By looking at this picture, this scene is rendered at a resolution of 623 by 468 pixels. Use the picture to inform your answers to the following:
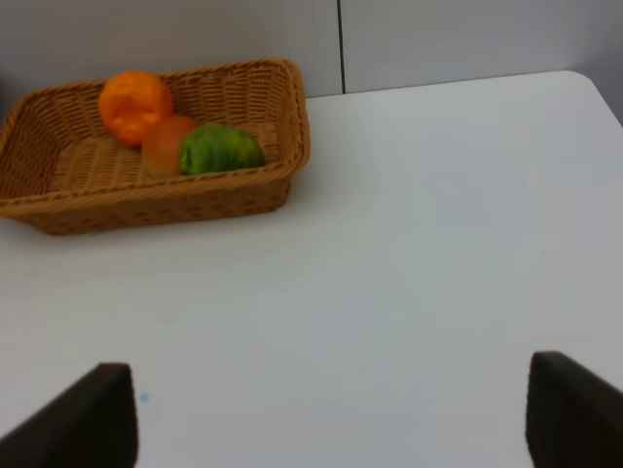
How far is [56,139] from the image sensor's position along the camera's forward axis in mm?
635

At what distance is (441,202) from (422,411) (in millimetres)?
213

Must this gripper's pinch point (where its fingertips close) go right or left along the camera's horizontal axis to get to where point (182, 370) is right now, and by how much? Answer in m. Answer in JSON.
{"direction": "left", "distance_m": 0.101}

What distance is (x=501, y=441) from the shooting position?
385 mm

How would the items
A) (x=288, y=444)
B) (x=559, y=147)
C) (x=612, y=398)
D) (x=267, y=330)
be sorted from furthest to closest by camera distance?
1. (x=559, y=147)
2. (x=267, y=330)
3. (x=288, y=444)
4. (x=612, y=398)

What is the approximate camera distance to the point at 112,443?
0.352 feet

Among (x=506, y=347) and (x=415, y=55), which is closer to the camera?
(x=506, y=347)

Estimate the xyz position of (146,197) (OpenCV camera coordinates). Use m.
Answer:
(-0.136, -0.034, 0.490)

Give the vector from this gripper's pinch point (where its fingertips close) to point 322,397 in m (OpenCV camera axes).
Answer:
(0.004, 0.083, 0.300)

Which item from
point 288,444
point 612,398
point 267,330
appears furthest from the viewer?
point 267,330

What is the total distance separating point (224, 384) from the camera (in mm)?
435

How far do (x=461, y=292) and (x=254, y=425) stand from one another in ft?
0.632

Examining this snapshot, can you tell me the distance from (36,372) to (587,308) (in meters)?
0.426

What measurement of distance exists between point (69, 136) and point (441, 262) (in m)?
0.421

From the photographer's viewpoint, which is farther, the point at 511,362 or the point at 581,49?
the point at 581,49

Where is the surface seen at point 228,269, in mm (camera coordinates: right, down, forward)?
(-72, 28, 514)

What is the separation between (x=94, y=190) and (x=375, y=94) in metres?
0.343

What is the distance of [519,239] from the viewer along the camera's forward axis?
0.504 metres

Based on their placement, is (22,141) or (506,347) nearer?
(506,347)

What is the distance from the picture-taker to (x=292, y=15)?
1.967ft

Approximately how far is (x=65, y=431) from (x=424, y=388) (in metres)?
0.354

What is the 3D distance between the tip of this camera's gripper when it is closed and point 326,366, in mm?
323

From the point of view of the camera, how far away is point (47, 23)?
59.2 centimetres

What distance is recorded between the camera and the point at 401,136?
0.622 metres

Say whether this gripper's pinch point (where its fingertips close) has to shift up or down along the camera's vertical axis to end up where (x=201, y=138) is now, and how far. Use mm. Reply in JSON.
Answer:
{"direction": "up", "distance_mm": 117}

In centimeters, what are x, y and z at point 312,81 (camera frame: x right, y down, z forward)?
(0.3, -17.7, 66.7)

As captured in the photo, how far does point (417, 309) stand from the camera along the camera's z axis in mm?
464
